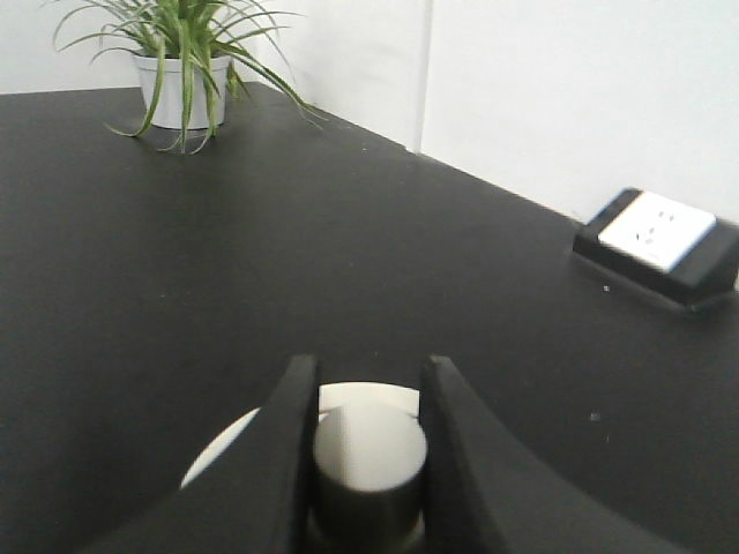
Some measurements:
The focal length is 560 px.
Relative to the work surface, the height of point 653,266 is 3 cm.
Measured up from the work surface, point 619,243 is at 3 cm.
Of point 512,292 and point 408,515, point 408,515 is higher.
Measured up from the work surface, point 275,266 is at 0 cm.
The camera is 29 cm above the work surface.
